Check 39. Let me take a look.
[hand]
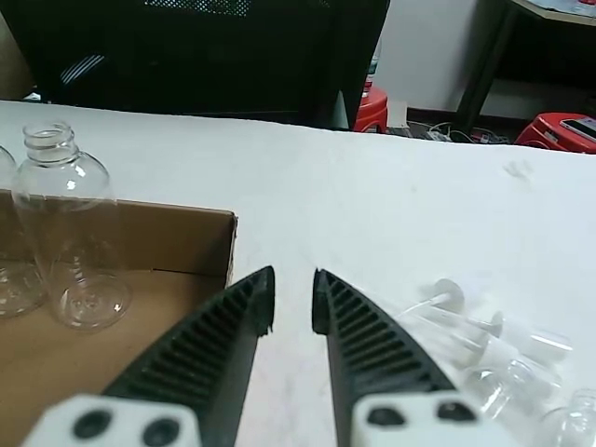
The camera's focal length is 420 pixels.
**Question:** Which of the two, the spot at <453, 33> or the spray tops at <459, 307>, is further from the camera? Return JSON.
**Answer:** {"estimate": "spot at <453, 33>"}

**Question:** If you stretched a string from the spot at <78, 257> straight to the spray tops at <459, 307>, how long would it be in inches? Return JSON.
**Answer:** {"estimate_in": 10.0}

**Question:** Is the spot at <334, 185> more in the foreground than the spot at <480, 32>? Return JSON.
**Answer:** {"estimate": true}

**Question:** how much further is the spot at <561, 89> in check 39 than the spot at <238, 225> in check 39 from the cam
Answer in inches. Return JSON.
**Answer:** {"estimate_in": 54.0}

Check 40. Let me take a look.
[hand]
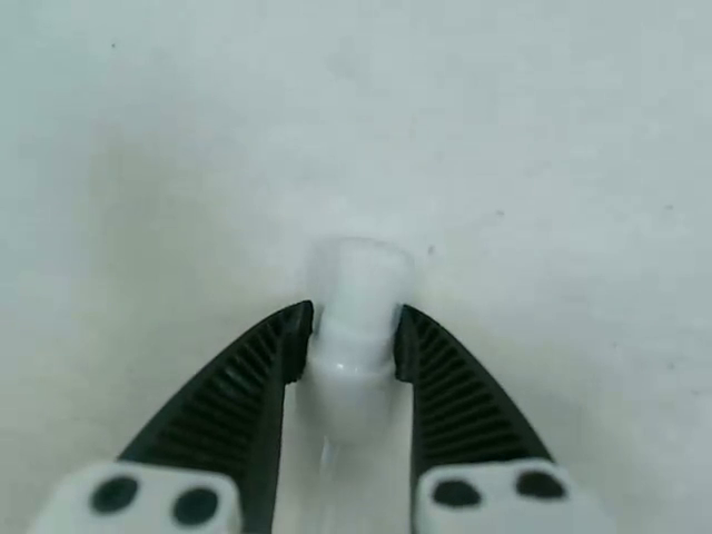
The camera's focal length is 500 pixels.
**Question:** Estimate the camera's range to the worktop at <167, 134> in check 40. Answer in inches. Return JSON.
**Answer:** {"estimate_in": 5.6}

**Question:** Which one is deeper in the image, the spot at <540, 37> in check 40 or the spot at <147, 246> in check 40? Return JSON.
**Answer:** {"estimate": "spot at <147, 246> in check 40"}

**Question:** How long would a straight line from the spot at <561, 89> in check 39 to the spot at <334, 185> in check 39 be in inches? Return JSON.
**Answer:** {"estimate_in": 69.2}

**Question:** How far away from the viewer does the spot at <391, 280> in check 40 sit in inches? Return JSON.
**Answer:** {"estimate_in": 5.4}

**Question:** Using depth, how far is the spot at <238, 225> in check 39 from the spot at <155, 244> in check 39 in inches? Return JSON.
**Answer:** {"estimate_in": 3.4}

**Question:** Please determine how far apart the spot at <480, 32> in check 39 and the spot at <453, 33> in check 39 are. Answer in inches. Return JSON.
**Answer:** {"estimate_in": 4.0}

